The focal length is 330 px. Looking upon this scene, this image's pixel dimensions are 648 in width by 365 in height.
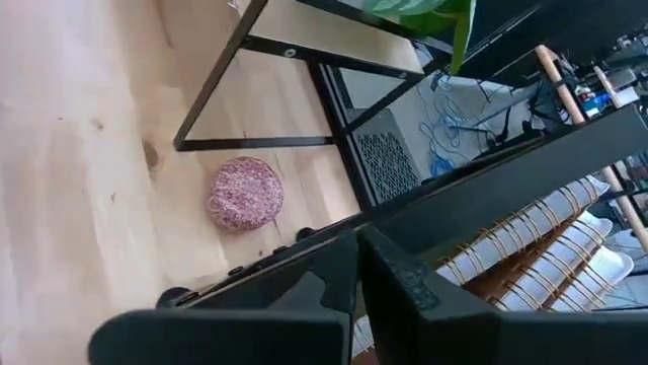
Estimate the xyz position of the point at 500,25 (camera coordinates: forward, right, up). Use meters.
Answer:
(2.298, 1.230, 1.122)

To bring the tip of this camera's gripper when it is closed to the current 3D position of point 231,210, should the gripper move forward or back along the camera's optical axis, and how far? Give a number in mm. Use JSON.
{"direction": "forward", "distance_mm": 150}

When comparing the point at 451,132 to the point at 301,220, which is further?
the point at 451,132

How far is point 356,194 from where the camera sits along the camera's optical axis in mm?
410

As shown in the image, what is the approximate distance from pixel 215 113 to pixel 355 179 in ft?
0.597

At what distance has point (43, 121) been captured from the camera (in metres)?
0.237

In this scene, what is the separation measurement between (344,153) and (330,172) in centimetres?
3.7

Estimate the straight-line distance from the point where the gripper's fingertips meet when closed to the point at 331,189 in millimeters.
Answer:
282

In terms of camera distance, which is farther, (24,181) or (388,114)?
(388,114)

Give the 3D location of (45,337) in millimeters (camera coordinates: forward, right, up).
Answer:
(197, -170, -92)

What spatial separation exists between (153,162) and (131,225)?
0.185ft

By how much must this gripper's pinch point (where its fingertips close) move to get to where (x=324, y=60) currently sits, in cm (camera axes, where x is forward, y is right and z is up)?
(12.8, -1.2, 10.8)

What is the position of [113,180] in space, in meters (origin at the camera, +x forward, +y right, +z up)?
(0.251, -0.164, 0.003)

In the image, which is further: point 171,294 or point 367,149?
point 367,149

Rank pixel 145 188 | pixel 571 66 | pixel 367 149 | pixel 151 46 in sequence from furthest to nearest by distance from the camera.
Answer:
1. pixel 571 66
2. pixel 367 149
3. pixel 151 46
4. pixel 145 188

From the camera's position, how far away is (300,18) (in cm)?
21.9

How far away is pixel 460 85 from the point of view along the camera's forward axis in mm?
2853

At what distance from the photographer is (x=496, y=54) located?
8.615 feet

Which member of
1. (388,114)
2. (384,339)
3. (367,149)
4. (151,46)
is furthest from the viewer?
(388,114)

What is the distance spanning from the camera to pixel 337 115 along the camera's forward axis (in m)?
0.424

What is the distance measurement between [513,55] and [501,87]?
889 millimetres

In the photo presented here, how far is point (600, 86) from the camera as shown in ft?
6.279

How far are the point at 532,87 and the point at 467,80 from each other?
0.908m

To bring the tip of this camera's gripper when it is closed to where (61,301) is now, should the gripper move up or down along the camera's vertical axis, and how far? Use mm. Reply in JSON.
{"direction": "down", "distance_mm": 56}

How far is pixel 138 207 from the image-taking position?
255 millimetres

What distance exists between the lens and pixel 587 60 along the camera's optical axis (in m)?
2.074

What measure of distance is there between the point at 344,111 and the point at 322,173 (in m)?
0.096
